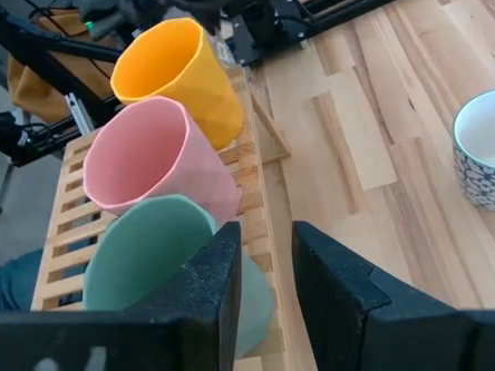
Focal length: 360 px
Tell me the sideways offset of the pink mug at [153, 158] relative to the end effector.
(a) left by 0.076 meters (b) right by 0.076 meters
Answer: (a)
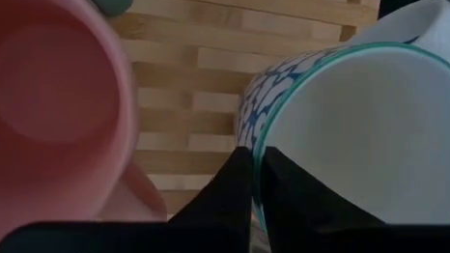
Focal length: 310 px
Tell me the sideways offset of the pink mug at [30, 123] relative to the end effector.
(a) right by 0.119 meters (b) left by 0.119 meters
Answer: (b)
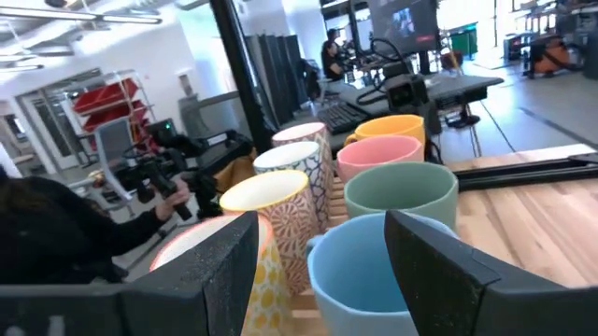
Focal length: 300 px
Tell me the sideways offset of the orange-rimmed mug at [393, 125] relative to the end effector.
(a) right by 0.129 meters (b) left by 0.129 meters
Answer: (a)
